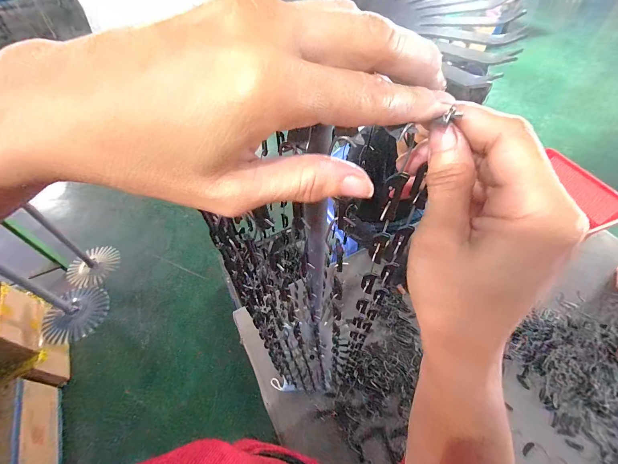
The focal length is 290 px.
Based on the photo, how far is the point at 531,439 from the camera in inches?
26.09

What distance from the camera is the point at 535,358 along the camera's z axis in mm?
744

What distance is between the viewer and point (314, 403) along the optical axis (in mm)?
697

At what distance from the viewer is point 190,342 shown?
156.6 cm

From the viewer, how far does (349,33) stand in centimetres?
9.3

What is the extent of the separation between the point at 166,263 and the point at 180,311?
13.77 inches

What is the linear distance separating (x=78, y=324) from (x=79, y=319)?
0.053 ft

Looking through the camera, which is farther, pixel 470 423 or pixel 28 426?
pixel 28 426

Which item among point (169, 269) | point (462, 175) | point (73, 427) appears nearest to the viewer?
point (462, 175)

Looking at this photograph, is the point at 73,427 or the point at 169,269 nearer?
the point at 73,427

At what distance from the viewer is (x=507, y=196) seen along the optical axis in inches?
4.43

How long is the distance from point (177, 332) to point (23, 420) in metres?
0.625

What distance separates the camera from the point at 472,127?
0.123 m

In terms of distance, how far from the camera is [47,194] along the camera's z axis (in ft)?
6.786

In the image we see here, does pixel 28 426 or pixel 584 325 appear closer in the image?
pixel 584 325

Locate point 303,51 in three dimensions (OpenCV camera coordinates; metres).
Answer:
(-0.002, -0.057, 0.091)

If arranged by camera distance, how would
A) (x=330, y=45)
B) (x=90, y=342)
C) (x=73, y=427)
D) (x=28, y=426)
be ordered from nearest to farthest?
(x=330, y=45), (x=28, y=426), (x=73, y=427), (x=90, y=342)

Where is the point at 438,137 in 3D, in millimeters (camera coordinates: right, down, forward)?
(59, -43, 132)

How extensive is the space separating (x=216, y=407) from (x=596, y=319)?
1551 millimetres

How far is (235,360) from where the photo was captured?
1.554 m

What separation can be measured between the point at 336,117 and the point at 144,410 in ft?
5.744

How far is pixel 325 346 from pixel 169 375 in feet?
3.773

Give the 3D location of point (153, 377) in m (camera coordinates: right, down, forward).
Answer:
(-0.784, 0.733, 1.467)
